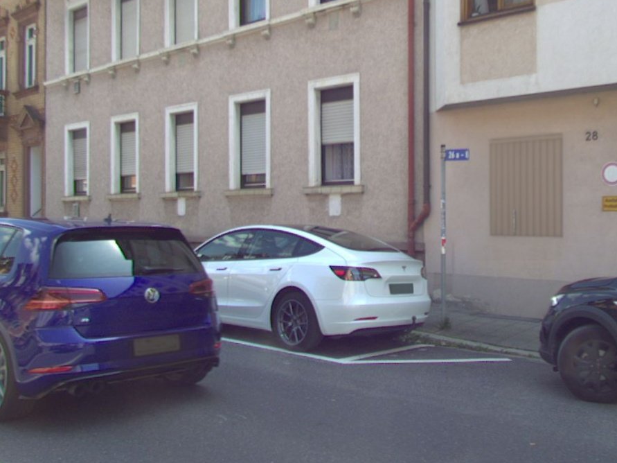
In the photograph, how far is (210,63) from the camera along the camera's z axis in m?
15.2

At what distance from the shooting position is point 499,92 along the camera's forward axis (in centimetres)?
976

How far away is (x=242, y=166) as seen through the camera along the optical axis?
14789mm

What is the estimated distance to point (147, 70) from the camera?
665 inches

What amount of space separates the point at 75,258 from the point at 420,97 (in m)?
7.96

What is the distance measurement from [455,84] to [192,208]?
7.52m

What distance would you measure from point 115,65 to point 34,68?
472 cm

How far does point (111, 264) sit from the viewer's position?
4.45 metres

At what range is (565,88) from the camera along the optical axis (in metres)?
9.31

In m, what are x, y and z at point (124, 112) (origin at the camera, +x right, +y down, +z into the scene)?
(-4.63, -2.93, 17.60)

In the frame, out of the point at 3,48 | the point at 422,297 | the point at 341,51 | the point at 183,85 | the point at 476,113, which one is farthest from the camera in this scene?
the point at 3,48

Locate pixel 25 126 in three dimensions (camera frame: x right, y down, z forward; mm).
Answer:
(-8563, -3116, 21334)

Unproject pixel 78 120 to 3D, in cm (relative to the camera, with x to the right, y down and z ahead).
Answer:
(-628, -297, 1919)

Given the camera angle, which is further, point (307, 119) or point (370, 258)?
point (307, 119)

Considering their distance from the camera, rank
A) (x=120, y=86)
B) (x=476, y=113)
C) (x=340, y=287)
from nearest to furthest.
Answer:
(x=340, y=287) → (x=476, y=113) → (x=120, y=86)

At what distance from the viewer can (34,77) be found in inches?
828

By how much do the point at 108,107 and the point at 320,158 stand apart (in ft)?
25.0

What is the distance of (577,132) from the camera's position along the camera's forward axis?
9511mm

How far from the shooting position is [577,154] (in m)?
9.49

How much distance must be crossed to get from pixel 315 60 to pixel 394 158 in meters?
2.67

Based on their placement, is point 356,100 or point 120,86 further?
point 120,86

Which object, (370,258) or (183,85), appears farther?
(183,85)

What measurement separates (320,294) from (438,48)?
5176 mm
